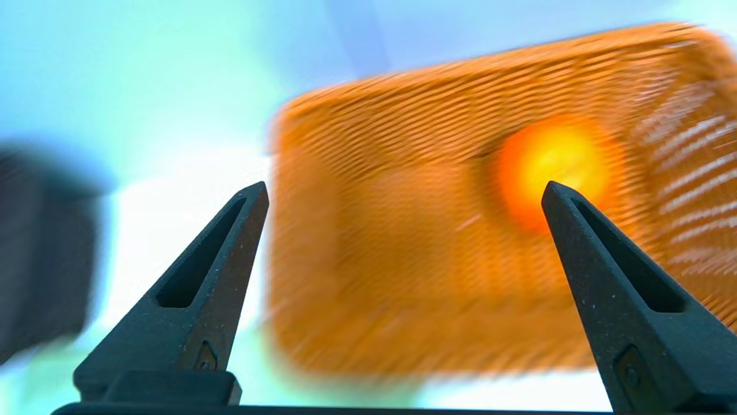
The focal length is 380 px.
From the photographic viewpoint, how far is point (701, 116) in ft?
0.774

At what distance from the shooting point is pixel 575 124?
0.815ft

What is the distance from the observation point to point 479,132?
30.4 centimetres

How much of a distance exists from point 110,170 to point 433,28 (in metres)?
0.370

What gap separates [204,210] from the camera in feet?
1.304

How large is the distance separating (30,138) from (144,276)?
0.539 ft

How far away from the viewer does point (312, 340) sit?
23.2 centimetres

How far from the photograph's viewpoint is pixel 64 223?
0.333m

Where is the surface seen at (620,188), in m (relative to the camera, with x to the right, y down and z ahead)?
(0.186, -0.018, 0.278)

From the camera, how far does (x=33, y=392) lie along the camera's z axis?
361 mm

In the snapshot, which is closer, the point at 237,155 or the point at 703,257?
the point at 703,257

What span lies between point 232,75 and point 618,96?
11.24 inches

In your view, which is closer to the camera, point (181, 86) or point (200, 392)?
point (200, 392)

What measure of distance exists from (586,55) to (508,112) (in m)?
0.061

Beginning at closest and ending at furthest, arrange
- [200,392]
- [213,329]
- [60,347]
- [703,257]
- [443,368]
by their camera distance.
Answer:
1. [200,392]
2. [213,329]
3. [443,368]
4. [703,257]
5. [60,347]

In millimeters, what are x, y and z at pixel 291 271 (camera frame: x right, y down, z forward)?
(-53, 39, 248)

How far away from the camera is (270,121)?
1.126 ft

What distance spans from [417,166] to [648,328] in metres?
0.266

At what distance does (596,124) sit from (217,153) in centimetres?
35.1

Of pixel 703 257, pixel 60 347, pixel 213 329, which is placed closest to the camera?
pixel 213 329

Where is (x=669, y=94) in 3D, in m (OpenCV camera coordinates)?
(0.202, -0.080, 0.252)

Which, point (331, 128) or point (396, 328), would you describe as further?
point (331, 128)

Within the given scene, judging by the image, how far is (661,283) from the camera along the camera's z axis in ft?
0.277
